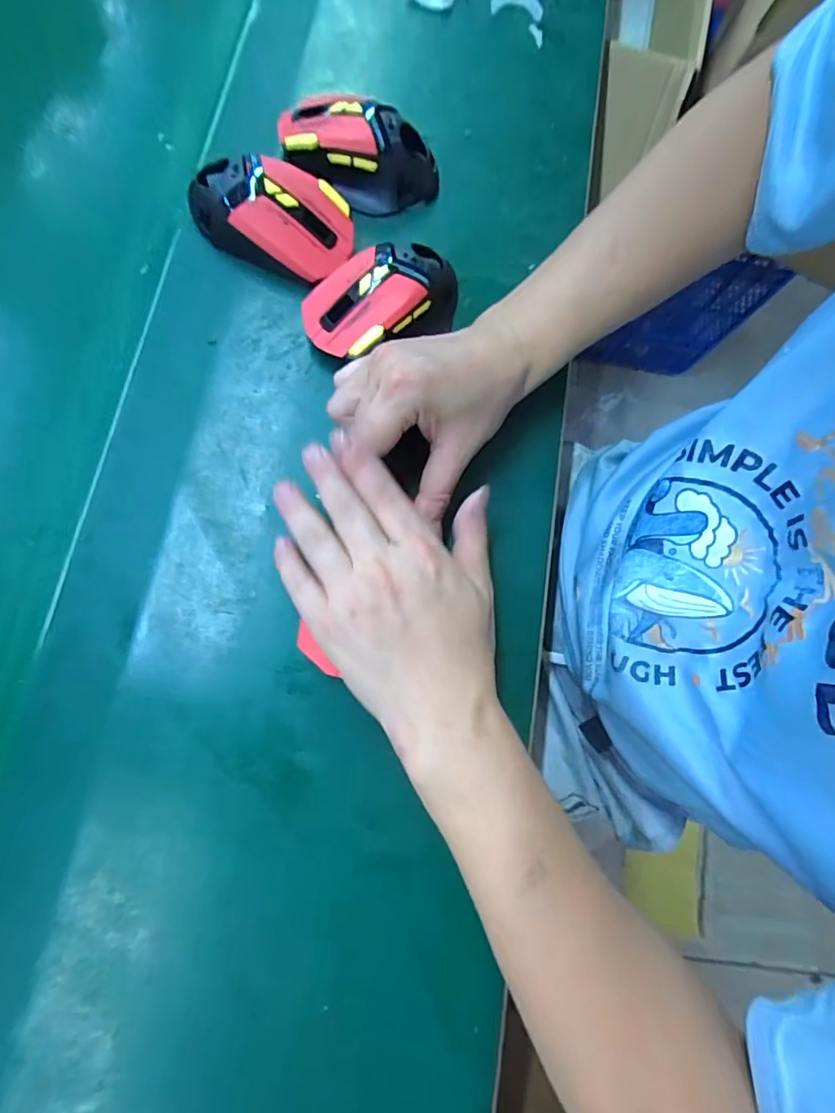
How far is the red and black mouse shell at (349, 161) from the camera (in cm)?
36.9
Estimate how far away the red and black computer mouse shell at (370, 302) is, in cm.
34.4
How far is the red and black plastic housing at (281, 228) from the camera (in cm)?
34.9
